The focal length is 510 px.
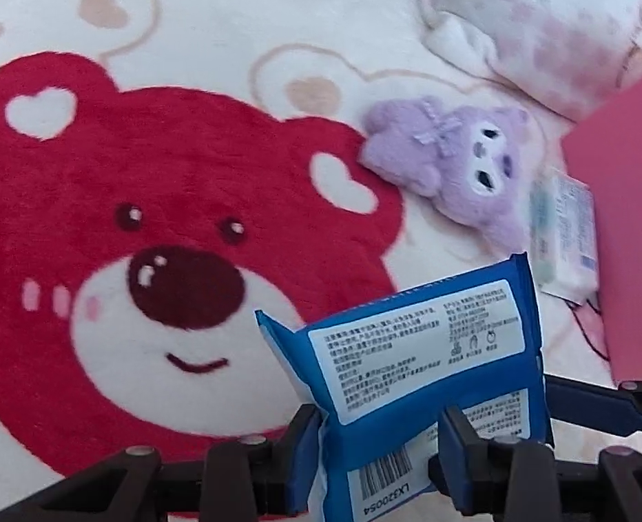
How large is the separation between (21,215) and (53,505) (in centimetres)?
16.4

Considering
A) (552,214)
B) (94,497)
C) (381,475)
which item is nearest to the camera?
(94,497)

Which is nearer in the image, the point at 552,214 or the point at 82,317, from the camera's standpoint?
the point at 82,317

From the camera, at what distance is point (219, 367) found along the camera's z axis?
0.686 ft

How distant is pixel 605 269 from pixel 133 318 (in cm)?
28.8

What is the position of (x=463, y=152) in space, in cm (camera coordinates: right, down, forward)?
(7.6, -6.0, 26.9)

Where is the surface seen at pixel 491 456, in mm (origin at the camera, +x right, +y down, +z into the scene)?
(35, 41, 98)

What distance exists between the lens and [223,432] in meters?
0.199

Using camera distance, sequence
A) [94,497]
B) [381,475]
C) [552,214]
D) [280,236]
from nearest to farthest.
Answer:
[94,497] < [381,475] < [280,236] < [552,214]

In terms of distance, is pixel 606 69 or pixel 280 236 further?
pixel 606 69

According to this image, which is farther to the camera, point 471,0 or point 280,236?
point 471,0

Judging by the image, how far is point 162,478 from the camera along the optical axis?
8.8 centimetres

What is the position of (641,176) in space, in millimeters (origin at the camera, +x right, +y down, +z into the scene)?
(202, -58, 280)

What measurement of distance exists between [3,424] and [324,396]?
0.432 feet

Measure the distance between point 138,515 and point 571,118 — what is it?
400mm

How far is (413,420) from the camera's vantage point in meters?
0.148

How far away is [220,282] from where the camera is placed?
22.3cm

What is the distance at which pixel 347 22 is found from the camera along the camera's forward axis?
1.023 ft

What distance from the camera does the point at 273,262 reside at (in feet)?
0.776

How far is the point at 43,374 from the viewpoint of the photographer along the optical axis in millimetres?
180

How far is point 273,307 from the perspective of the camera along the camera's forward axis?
228 millimetres

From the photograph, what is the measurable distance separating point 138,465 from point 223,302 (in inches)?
5.35
